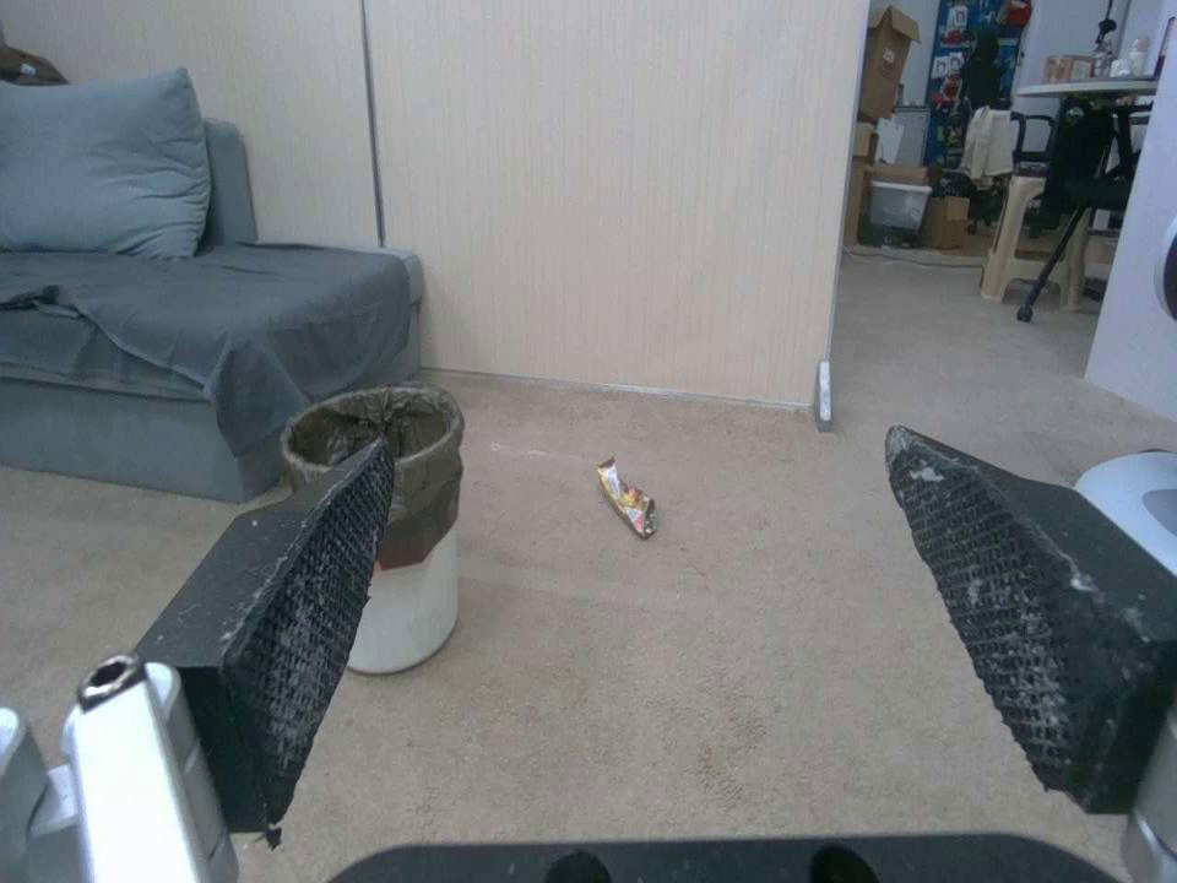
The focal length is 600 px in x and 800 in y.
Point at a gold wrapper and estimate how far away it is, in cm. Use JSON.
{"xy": [635, 507], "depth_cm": 120.2}
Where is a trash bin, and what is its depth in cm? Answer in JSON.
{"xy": [411, 611], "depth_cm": 84.0}
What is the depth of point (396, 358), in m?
1.728
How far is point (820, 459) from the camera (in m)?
1.443
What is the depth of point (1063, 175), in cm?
258.1
